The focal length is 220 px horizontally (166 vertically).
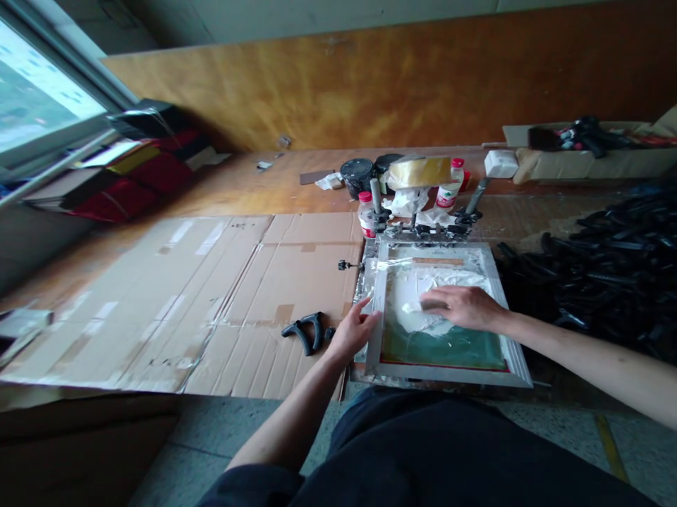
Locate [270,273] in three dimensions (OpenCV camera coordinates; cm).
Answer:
(-19.6, 8.0, 71.2)

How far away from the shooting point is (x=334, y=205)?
0.894 meters

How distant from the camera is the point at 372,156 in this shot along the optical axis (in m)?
1.187

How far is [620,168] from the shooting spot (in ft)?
1.776

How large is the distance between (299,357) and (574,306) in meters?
0.603

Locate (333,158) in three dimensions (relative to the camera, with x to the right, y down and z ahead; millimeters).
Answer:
(-15, -681, 1201)

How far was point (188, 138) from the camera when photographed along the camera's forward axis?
1.280m

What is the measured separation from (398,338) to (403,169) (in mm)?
397

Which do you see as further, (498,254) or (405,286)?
(498,254)

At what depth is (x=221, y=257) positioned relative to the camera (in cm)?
81.4

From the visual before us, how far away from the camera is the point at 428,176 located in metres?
0.331

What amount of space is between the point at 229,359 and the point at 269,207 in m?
0.718

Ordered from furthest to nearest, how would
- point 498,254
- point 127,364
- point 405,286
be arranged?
point 127,364, point 498,254, point 405,286

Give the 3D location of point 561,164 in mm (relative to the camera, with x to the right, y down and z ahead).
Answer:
(707, -378, 585)

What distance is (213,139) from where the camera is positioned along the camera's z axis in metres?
1.354

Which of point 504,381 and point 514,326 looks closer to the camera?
point 514,326

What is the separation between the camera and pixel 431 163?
12.68 inches

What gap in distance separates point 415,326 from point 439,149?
46.05 inches

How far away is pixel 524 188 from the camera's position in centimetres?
75.2

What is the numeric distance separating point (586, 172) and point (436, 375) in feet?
2.969

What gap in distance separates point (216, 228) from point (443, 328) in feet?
2.988

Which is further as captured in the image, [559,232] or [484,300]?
[559,232]

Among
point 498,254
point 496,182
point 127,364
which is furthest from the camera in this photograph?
point 496,182
